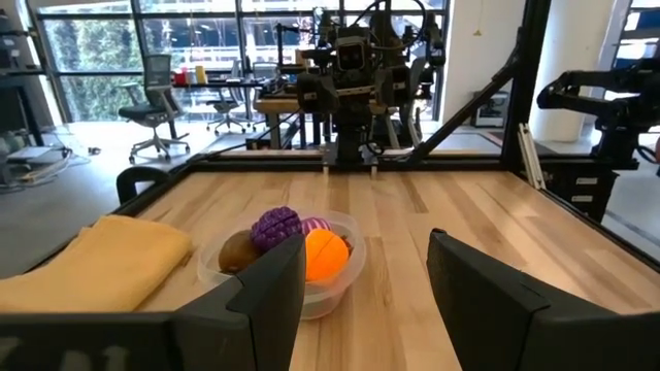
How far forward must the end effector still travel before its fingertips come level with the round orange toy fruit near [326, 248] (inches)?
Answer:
Roughly 7.0 in
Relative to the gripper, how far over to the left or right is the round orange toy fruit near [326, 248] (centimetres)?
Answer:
1.7 cm left
